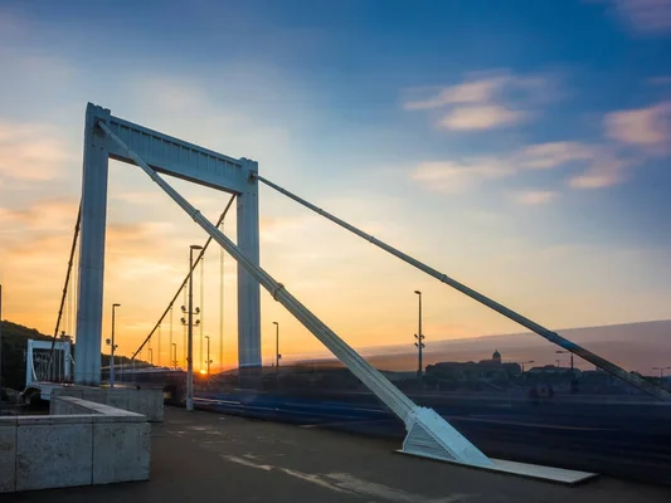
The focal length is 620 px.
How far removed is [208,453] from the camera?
13.2 meters

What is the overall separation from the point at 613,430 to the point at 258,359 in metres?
15.8

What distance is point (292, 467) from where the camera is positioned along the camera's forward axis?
37.0 ft

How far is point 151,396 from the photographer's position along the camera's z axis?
2169 centimetres

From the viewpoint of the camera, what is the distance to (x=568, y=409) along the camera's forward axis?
2771 centimetres

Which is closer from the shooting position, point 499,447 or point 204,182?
point 499,447

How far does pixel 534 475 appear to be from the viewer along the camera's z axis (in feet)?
32.9

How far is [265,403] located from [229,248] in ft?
48.0

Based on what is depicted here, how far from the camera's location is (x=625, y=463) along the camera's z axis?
38.1ft

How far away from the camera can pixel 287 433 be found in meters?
17.3

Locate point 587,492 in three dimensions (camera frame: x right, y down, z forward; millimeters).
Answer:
(3693, 3537, 9087)

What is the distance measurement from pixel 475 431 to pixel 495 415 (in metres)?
6.75

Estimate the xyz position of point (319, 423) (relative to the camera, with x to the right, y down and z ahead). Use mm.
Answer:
(-531, 5589, 20310)

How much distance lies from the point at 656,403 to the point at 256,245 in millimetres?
19246

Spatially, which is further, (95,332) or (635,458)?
(95,332)

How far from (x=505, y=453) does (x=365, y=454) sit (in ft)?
9.55

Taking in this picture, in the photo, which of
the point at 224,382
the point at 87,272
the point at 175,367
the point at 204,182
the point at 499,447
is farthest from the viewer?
the point at 175,367

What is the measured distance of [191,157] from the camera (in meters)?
28.5

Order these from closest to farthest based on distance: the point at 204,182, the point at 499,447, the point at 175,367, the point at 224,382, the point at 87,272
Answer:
1. the point at 499,447
2. the point at 87,272
3. the point at 204,182
4. the point at 224,382
5. the point at 175,367

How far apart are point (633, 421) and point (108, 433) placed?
18.5 metres

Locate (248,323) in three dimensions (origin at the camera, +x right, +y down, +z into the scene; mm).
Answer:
(-4012, 3347, 28926)

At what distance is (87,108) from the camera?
83.6 ft

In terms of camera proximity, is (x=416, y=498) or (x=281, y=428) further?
(x=281, y=428)
